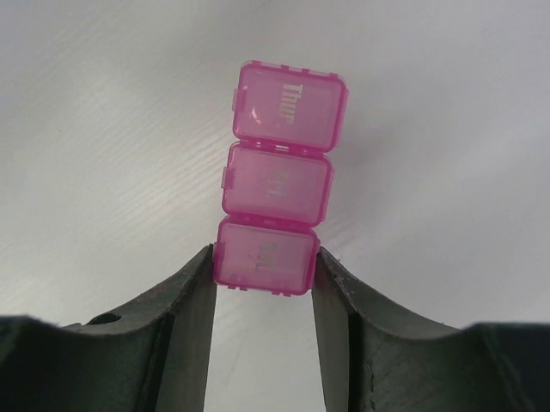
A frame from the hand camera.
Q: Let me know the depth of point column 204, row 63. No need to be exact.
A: Close to 18 cm.
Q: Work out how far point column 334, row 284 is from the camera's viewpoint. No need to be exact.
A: It's about 10 cm away.
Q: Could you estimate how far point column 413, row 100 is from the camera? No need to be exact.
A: The depth is 19 cm.
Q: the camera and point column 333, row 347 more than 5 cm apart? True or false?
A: True.
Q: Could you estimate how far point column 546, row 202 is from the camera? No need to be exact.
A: Maybe 20 cm.
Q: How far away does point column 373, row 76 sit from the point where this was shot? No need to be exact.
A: 18 cm.
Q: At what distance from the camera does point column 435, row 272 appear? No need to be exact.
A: The camera is 20 cm from point column 435, row 272.
